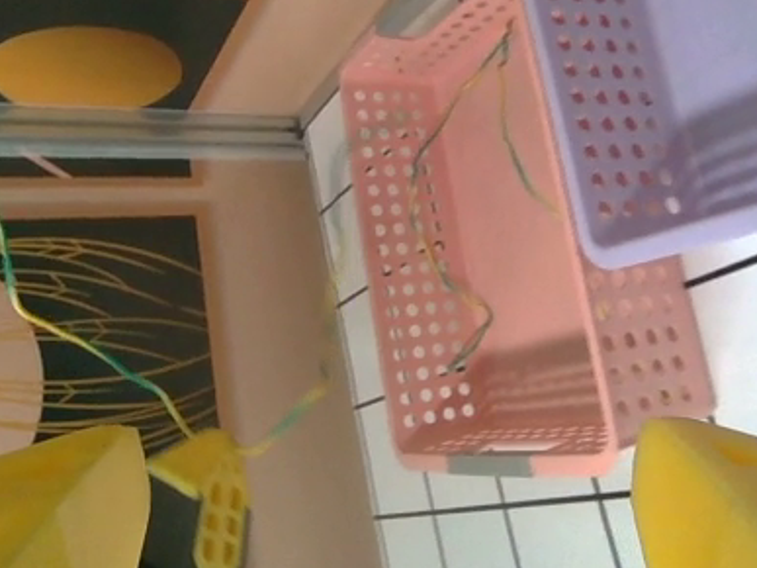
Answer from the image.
[request] In the picture, would the perforated plastic lilac basket at [709, 120] be moved right or left to get to the pink basket at [556, 408]?
[reply] left
[request] If someone slid the pink basket at [556, 408] over to the perforated plastic lilac basket at [709, 120], would it travel up or down in the frame?
[reply] up
[request] If the gripper travels 70 cm the way it's pointing, do its fingertips stop short of the point level with the pink basket at [556, 408]?
[reply] no
